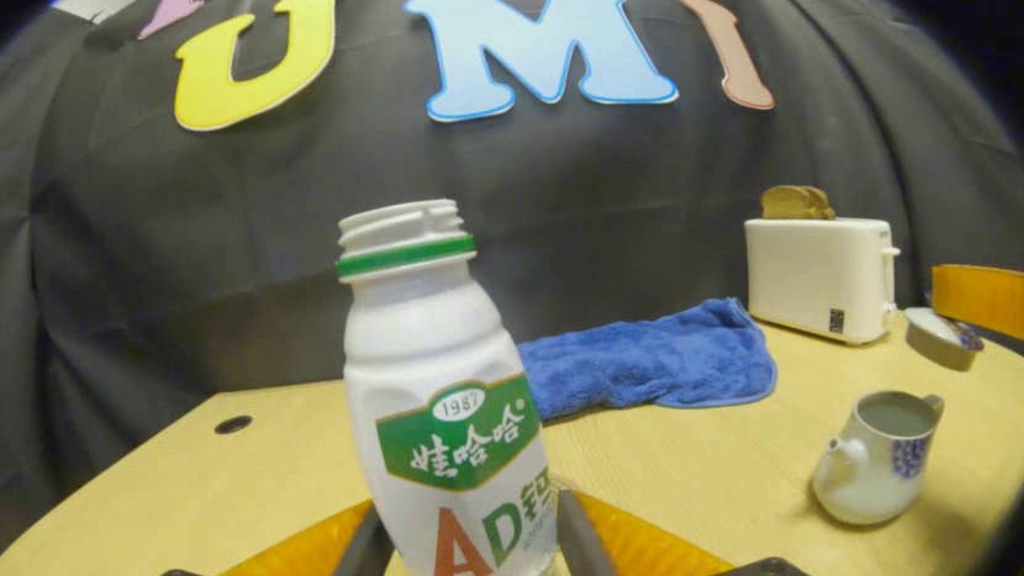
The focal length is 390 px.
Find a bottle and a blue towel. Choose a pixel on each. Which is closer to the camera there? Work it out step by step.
Bottle: pixel (449, 447), depth ≈ 9.2 cm
Blue towel: pixel (686, 360), depth ≈ 37.9 cm
Compare the depths: 9.2 < 37.9
Closer: bottle
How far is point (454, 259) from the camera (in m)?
0.10
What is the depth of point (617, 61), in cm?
37.8
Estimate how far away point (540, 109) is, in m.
0.42
